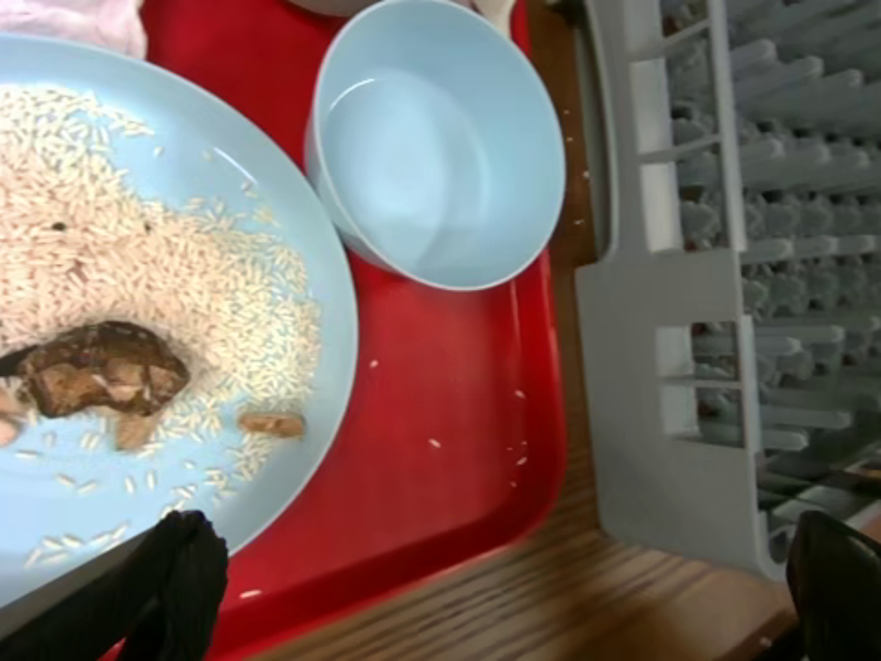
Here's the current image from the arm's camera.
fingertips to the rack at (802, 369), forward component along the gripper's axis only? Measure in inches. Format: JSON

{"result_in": 13}

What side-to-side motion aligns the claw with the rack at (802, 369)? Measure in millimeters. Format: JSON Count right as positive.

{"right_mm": 230}

